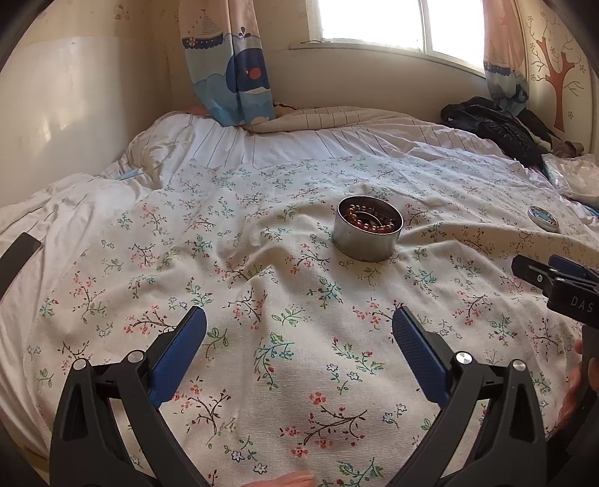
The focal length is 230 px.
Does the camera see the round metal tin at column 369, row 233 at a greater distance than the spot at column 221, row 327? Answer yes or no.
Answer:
Yes.
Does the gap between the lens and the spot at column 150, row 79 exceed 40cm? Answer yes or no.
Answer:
Yes.
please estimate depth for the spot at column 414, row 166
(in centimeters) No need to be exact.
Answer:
Approximately 55cm.
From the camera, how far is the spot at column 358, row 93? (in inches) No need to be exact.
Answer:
Approximately 37in.
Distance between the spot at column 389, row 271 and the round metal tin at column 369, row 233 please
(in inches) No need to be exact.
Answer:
Approximately 2in.
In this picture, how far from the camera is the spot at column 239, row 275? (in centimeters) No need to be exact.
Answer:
Approximately 30cm.
